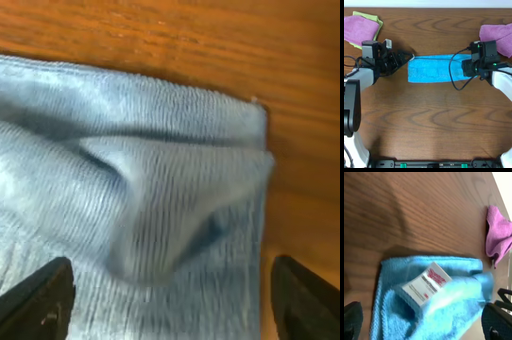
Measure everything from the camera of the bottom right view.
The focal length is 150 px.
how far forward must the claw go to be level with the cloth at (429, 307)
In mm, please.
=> about 17 millimetres
